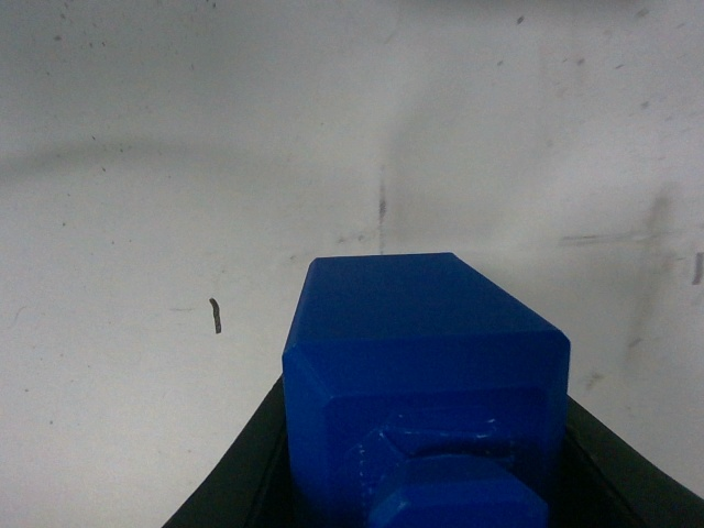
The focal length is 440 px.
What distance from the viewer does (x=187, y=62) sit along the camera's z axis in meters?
0.168

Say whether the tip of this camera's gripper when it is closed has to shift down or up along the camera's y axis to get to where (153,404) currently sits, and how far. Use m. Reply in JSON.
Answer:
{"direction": "down", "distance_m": 0.037}

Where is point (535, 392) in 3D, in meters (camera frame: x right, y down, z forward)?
(0.027, 0.018, 0.065)

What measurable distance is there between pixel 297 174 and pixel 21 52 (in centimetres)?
11.0

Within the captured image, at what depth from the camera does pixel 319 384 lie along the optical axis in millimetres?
64

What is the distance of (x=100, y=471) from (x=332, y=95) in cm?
19.4

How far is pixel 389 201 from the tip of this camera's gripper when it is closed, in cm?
9.8

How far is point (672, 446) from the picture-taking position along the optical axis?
0.212 m

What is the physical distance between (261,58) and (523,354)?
154mm

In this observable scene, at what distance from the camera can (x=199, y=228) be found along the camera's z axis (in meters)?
0.180

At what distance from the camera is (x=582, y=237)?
0.629ft

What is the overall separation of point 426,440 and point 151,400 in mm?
165

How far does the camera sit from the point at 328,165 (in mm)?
180

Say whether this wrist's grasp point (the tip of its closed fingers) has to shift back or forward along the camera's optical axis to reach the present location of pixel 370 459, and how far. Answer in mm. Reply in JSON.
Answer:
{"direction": "back", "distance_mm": 36}

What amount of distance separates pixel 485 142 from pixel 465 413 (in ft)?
0.474

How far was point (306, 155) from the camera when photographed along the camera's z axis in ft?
0.585

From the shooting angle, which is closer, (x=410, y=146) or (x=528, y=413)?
(x=528, y=413)

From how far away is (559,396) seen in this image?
69mm

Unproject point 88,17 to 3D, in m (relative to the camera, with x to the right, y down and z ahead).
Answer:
(-0.098, -0.094, 0.161)

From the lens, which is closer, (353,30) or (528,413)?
(528,413)

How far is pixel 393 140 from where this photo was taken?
180 millimetres

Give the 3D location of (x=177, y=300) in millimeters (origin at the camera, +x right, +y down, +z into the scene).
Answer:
(-74, 13, 185)

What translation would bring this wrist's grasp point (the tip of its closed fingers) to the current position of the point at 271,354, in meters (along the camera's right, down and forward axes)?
(-0.044, 0.015, 0.092)

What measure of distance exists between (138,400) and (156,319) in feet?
0.127

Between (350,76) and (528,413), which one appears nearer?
(528,413)
